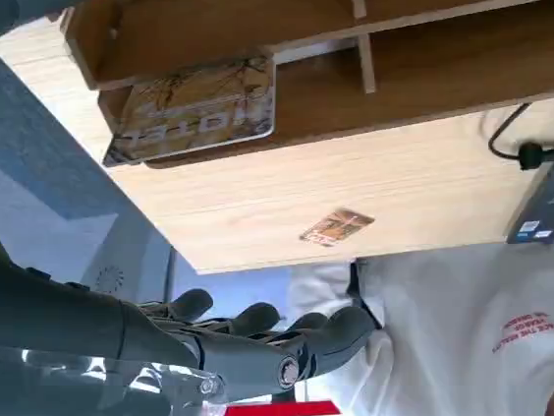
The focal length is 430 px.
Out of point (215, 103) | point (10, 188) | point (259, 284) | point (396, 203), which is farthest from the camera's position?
point (259, 284)

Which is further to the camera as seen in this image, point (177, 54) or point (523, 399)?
point (523, 399)

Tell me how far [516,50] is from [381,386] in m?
0.692

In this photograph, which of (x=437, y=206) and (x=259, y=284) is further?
(x=259, y=284)

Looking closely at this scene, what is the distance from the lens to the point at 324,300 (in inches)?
30.26

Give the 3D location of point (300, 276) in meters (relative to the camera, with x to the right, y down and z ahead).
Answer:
(0.041, 0.126, 0.776)

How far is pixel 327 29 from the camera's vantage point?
146 millimetres

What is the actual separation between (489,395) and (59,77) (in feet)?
2.409

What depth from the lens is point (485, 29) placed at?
0.167 meters

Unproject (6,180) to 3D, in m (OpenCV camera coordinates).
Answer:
(-1.102, -0.112, 1.669)

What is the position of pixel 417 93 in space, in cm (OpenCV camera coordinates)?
(5.2, -4.2, 15.9)

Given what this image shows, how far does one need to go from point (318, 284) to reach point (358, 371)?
6.52 inches

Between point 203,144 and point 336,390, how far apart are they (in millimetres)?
734

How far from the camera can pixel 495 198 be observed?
0.479 m

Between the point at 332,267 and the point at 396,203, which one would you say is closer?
the point at 396,203

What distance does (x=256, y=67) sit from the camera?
5.75 inches

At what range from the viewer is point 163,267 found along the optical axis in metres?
1.445

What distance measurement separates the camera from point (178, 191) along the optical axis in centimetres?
44.3

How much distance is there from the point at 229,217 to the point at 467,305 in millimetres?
487

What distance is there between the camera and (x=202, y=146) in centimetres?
12.2

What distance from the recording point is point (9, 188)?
5.628 feet

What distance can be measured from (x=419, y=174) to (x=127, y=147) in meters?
0.357

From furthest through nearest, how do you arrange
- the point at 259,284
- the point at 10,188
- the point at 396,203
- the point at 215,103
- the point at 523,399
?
1. the point at 259,284
2. the point at 10,188
3. the point at 523,399
4. the point at 396,203
5. the point at 215,103
